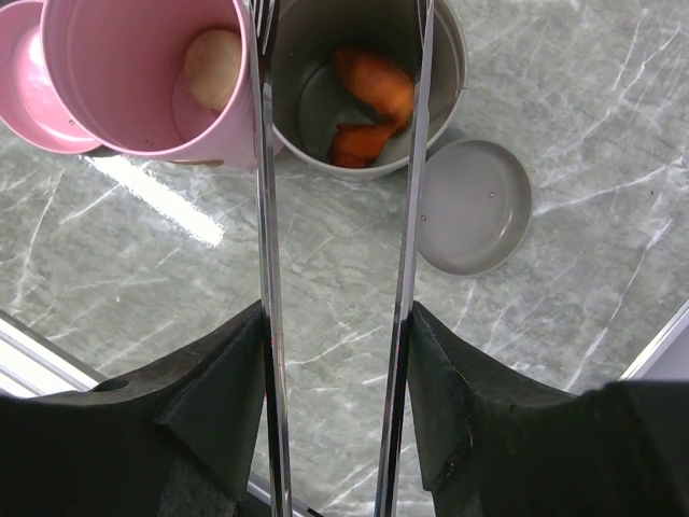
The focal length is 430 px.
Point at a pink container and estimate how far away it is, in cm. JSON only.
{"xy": [113, 51], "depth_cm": 25.4}
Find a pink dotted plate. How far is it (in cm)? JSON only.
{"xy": [32, 110], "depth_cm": 35.4}
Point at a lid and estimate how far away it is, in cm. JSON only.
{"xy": [477, 199], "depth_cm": 36.6}
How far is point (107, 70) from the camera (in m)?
0.252
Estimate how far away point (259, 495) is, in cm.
41.6
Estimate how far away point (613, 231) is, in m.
0.370
